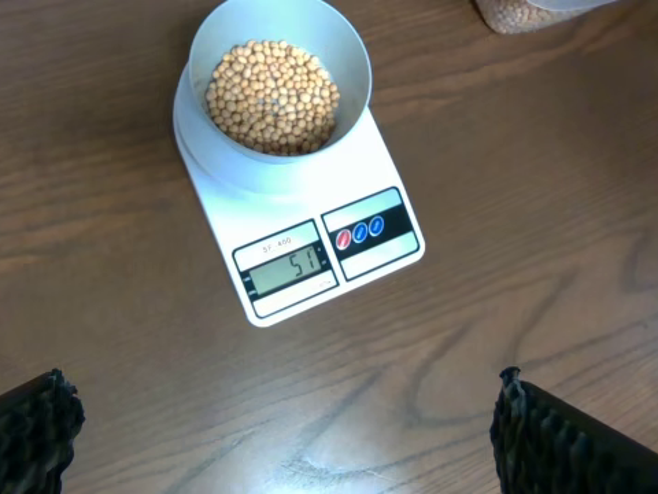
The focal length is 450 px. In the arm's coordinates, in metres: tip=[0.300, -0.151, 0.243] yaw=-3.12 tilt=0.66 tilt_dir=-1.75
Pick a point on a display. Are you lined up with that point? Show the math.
Display: at (291, 268)
Going straight down, the gripper lands at: (239, 353)
Error right in the image ~ 0.036 m
Error up in the image ~ 0.063 m
Image right, in the arm's axes = (cos(yaw), sin(yaw)) = (cos(-3.12), sin(-3.12)) = (-1.000, -0.022)
Image up, in the arm's axes = (-sin(yaw), cos(yaw)) = (0.022, -1.000)
Move = error right * image right + error up * image up = 0.036 * (-1.000, -0.022) + 0.063 * (0.022, -1.000) = (-0.035, -0.064) m
Goal = tip + move = (0.300, -0.151) + (-0.035, -0.064) = (0.265, -0.215) m
Length of the move = sqrt((-0.035)**2 + (-0.064)**2) = 0.073 m
Lined up (within 0.02 m)? 0.073 >= 0.02, so no
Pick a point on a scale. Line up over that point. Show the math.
Scale: at (311, 220)
Going straight down, the gripper lands at: (239, 353)
Error right in the image ~ 0.050 m
Error up in the image ~ 0.100 m
Image right, in the arm's axes = (cos(yaw), sin(yaw)) = (cos(-3.12), sin(-3.12)) = (-1.000, -0.022)
Image up, in the arm's axes = (-sin(yaw), cos(yaw)) = (0.022, -1.000)
Move = error right * image right + error up * image up = 0.050 * (-1.000, -0.022) + 0.100 * (0.022, -1.000) = (-0.048, -0.101) m
Goal = tip + move = (0.300, -0.151) + (-0.048, -0.101) = (0.252, -0.252) m
Length of the move = sqrt((-0.048)**2 + (-0.101)**2) = 0.112 m
Lined up to begin with (within 0.02 m)? 0.112 >= 0.02, so no
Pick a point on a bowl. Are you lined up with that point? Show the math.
Bowl: at (303, 22)
Going straight down, the gripper lands at: (239, 353)
Error right in the image ~ 0.035 m
Error up in the image ~ 0.231 m
Image right, in the arm's axes = (cos(yaw), sin(yaw)) = (cos(-3.12), sin(-3.12)) = (-1.000, -0.022)
Image up, in the arm's axes = (-sin(yaw), cos(yaw)) = (0.022, -1.000)
Move = error right * image right + error up * image up = 0.035 * (-1.000, -0.022) + 0.231 * (0.022, -1.000) = (-0.030, -0.232) m
Goal = tip + move = (0.300, -0.151) + (-0.030, -0.232) = (0.270, -0.383) m
Length of the move = sqrt((-0.030)**2 + (-0.232)**2) = 0.234 m
Lined up (within 0.02 m)? 0.234 >= 0.02, so no
